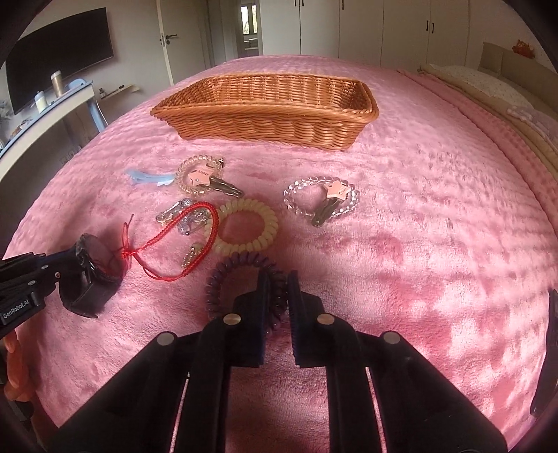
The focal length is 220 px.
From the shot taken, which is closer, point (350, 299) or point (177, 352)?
point (177, 352)

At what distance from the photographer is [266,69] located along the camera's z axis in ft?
2.088

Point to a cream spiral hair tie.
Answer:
[248, 230]

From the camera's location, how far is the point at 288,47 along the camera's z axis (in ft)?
4.868

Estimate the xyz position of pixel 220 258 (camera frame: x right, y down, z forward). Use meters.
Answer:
(-0.041, 0.022, 0.146)

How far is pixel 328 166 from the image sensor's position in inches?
8.37

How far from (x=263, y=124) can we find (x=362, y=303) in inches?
7.98

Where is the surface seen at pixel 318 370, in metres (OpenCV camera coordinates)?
(0.022, 0.079, 0.097)

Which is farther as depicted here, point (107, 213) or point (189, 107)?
point (189, 107)

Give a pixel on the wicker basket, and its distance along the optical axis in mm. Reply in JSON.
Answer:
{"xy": [272, 115], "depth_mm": 199}

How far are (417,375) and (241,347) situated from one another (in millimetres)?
62

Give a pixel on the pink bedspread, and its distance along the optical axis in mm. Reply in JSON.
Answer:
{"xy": [436, 209], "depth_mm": 171}

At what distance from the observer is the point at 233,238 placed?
157 millimetres

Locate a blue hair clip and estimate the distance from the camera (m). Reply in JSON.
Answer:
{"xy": [150, 177], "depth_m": 0.212}

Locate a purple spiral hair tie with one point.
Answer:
[241,279]

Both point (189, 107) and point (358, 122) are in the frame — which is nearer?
point (358, 122)

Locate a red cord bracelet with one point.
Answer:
(181, 240)

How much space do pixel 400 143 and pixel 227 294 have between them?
0.292 metres

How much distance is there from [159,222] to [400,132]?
1.137ft

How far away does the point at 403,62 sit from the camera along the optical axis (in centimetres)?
132.4

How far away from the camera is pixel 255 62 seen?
0.822 meters

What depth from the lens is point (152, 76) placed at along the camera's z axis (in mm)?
1448

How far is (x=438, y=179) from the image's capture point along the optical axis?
20.2cm
